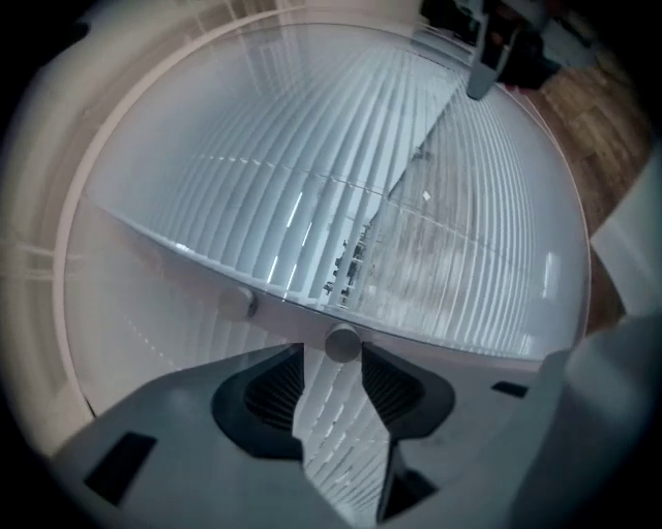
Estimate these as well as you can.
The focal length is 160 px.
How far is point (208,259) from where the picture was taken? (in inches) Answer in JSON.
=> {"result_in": 6.6}
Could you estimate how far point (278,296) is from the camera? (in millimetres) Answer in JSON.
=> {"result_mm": 141}
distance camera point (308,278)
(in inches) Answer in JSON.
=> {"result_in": 7.0}
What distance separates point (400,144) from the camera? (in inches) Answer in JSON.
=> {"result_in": 7.7}
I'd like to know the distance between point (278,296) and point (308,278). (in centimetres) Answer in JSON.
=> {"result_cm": 4.5}
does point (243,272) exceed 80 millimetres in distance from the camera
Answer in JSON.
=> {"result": true}
